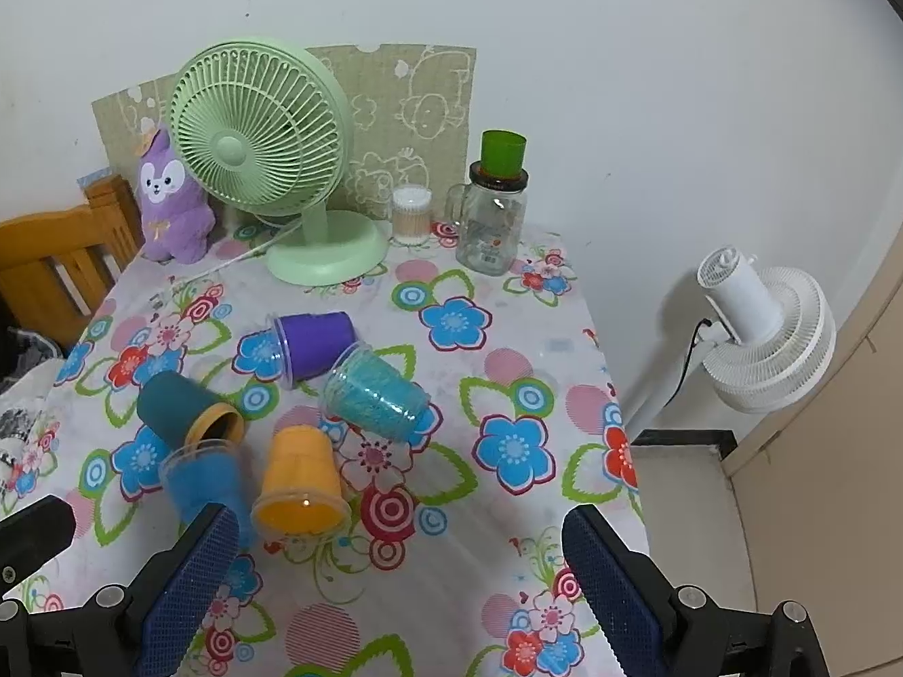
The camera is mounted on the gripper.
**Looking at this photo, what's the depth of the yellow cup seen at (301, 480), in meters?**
0.292 meters

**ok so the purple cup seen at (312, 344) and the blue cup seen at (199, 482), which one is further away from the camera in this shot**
the purple cup

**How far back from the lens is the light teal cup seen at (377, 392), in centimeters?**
35.4 centimeters

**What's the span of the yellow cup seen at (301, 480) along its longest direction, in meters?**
0.091 meters

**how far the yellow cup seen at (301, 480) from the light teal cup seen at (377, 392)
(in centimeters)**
10.3 centimeters

